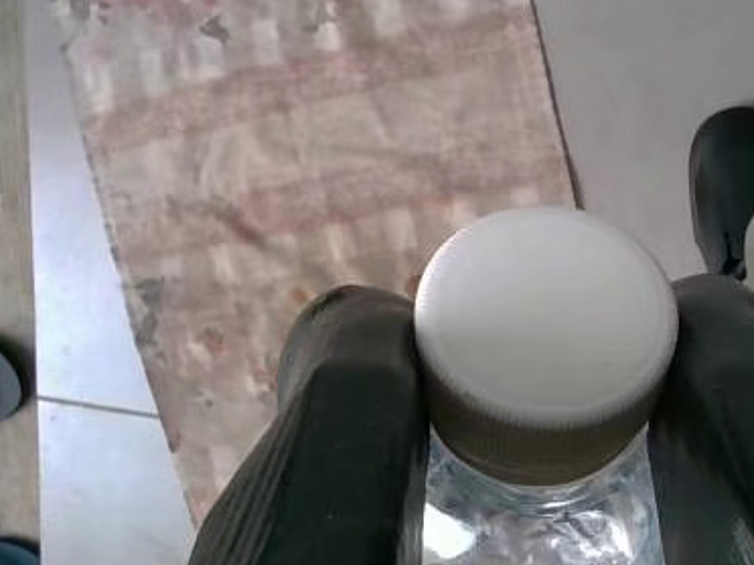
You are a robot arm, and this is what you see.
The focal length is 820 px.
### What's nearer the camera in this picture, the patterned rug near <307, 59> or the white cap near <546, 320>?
The white cap

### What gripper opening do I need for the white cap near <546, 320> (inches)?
1.0 inches

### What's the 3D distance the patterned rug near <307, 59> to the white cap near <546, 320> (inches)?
25.1 inches

